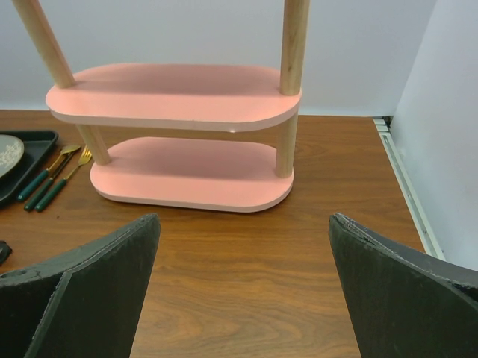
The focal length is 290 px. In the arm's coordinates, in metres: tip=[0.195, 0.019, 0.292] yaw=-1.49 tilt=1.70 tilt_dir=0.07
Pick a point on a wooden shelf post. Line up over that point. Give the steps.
Wooden shelf post: at (289, 41)
Where the gripper would land: below the picture
Error right in the picture ≈ 0.058 m
Error up in the picture ≈ 0.294 m
Picture right, in the arm's axes = (cos(yaw), sin(yaw)) = (cos(-1.49), sin(-1.49)) = (0.081, -0.997)
Picture up, in the arm's axes = (-sin(yaw), cos(yaw)) = (0.997, 0.081)
Move = error right × picture right + error up × picture up = 0.058 × (0.081, -0.997) + 0.294 × (0.997, 0.081) = (0.298, -0.034) m
Goal = tip + move = (0.195, 0.019) + (0.298, -0.034) = (0.493, -0.015) m
Length of the move = √(0.298² + (-0.034)²) = 0.300 m
Lined up before moving (within 0.02 m)? 0.300 ≥ 0.02, so no
